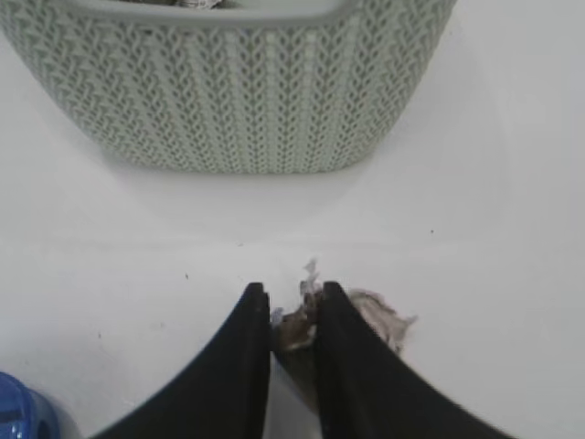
> Give me the direct distance from point (172, 16) to the grey-green basket located at (229, 101).
Options: 3.2 cm | 6.4 cm | 25.5 cm | 12.8 cm
3.2 cm
> What is the distance between the camera and the grey-green basket located at (229, 101)?
Options: 2.6 cm | 7.9 cm | 13.9 cm | 4.5 cm
13.9 cm
> Estimate the distance from the camera to point (543, 221).
Options: 28.0 cm | 17.0 cm
17.0 cm
> Of point (310, 265) and point (475, 157), which lies nearer to the camera?
Options: point (475, 157) | point (310, 265)
point (310, 265)
